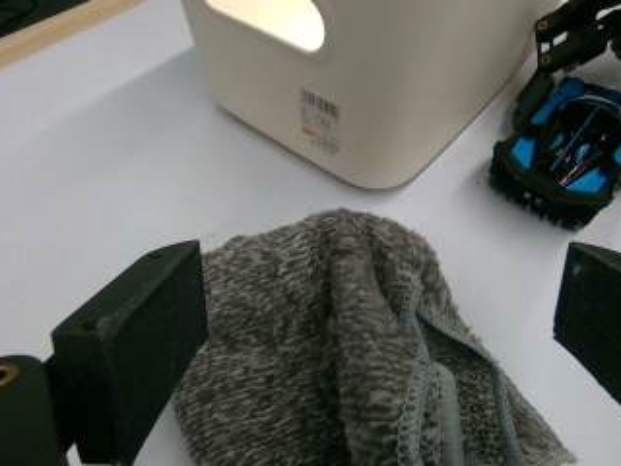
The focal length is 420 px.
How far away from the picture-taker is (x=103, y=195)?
26.9 centimetres

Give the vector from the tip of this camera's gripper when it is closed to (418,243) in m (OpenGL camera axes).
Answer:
(0.022, 0.003, -0.045)

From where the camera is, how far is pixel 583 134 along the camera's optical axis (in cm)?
24.2

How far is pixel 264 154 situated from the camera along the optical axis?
0.285m

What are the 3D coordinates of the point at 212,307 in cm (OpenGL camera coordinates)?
(-4.0, -3.1, -17.9)

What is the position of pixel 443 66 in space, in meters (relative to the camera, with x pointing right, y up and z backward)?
(0.065, 0.081, -0.201)

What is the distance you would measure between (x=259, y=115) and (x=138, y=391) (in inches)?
8.81

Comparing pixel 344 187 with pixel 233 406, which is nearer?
pixel 233 406

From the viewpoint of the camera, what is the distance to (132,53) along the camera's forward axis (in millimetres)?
363

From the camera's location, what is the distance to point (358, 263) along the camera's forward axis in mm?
149

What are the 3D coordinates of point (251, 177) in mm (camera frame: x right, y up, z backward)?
(-37, 35, -273)

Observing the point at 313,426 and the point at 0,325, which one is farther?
the point at 0,325

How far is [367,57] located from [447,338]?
12.4 cm

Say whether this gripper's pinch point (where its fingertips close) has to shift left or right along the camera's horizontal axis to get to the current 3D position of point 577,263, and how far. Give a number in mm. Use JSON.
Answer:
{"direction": "right", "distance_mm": 39}

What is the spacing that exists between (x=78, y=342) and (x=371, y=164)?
0.195 m

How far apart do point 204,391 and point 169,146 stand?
0.182m

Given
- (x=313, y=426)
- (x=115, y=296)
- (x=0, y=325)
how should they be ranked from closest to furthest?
(x=115, y=296) < (x=313, y=426) < (x=0, y=325)

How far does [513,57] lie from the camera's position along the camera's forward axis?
0.285 meters

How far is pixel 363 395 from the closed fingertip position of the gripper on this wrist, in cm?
3.5

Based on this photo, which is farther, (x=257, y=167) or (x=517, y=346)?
(x=257, y=167)

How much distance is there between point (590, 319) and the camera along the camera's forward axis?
8.3 cm

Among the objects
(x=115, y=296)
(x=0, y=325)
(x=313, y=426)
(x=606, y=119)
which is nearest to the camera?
(x=115, y=296)

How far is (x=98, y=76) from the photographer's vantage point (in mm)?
345

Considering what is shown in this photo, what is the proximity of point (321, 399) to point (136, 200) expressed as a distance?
174 millimetres

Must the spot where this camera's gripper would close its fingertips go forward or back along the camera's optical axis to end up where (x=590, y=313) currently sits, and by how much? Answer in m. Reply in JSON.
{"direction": "back", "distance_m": 0.029}

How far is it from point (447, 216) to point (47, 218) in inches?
9.36

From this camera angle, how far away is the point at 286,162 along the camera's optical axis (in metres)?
0.280
